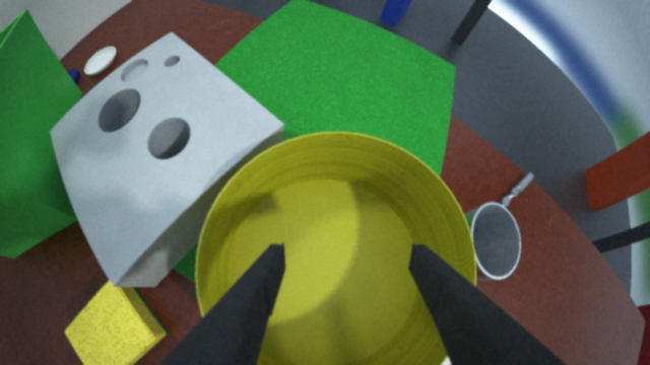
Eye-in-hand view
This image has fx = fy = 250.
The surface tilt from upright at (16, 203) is 0°.
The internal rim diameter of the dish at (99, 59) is 6 centimeters.
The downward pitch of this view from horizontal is 66°.
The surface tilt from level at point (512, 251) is 90°.
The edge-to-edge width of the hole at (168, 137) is 4 centimeters.
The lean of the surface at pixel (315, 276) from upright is 90°.
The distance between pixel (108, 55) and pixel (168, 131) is 28 centimeters.
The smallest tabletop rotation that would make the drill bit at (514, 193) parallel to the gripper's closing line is 29°.
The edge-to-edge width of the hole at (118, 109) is 5 centimeters.
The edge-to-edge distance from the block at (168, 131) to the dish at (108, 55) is 13 centimeters.
